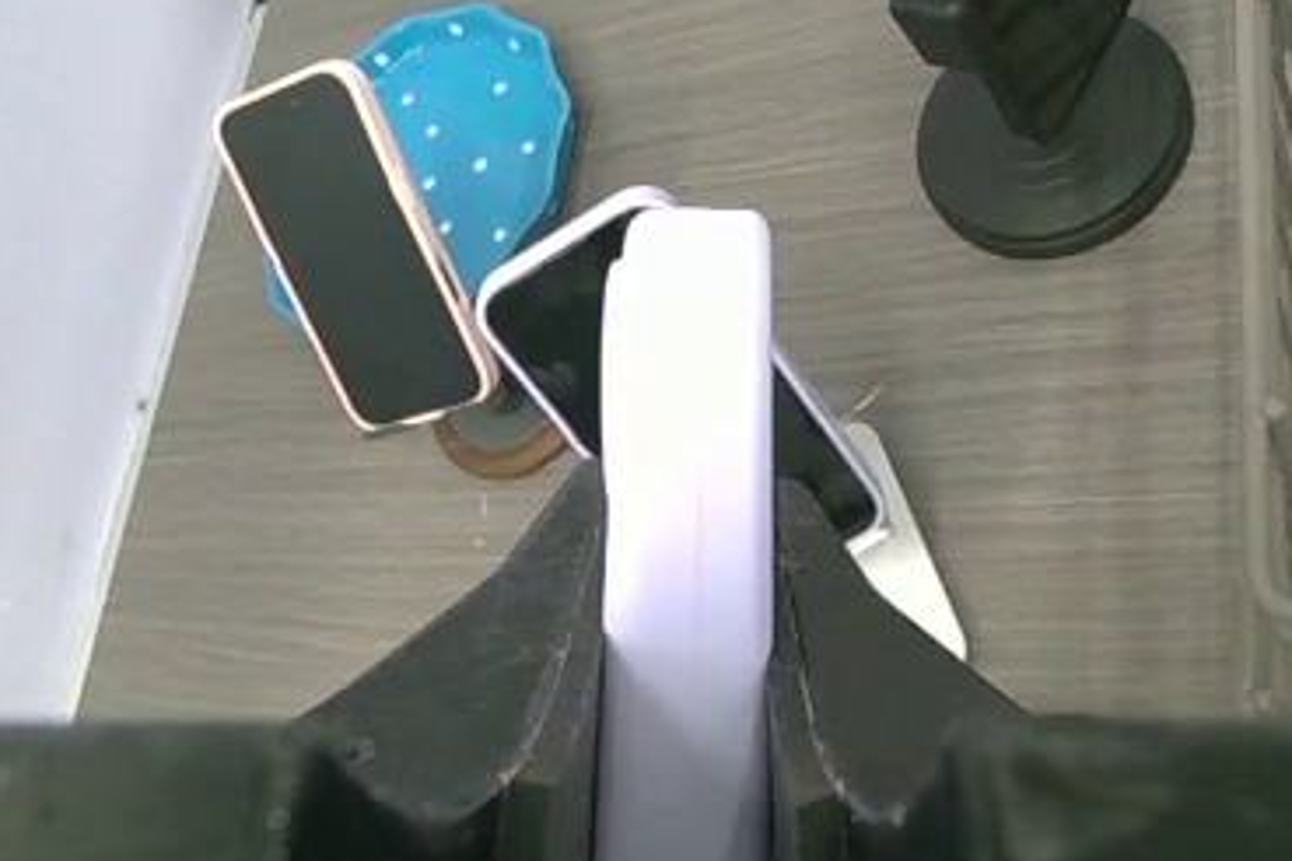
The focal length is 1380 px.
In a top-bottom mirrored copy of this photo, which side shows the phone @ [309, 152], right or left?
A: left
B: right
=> A
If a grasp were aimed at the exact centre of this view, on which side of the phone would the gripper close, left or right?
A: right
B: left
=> A
